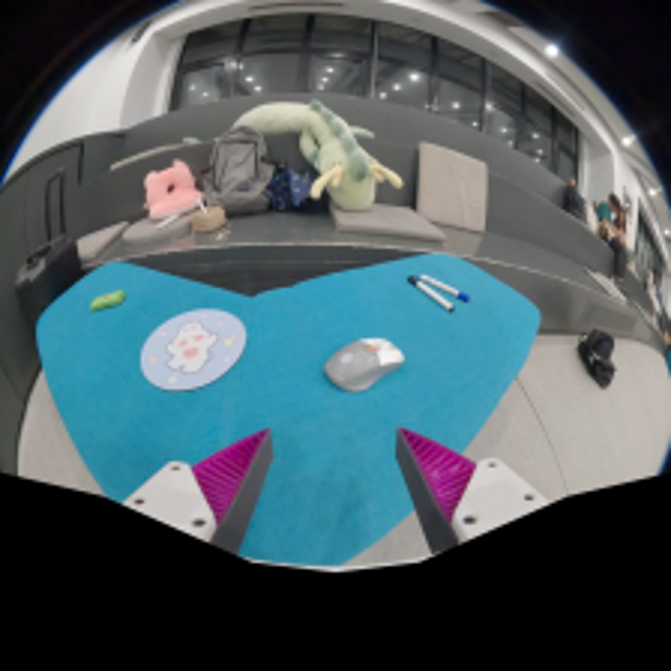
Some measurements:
[request] Do you think the spot at pixel column 208, row 492 or the spot at pixel column 124, row 366 is closer to the camera?
[reply] spot at pixel column 208, row 492
[request] The spot at pixel column 366, row 414 closer than 400 mm to the lens?
[reply] Yes.
[request] How far is the spot at pixel column 423, row 226 from me, looking through this camera? Give it in millimetres.
[reply] 1031
[request] distance camera the spot at pixel column 262, row 528
Give it in millimetres.
[reply] 203
[request] Does the spot at pixel column 265, row 265 lie beyond 350 mm of the camera?
[reply] Yes.
[request] Looking at this photo, what's the depth of the spot at pixel column 283, row 223? Give it in millimetres.
[reply] 982
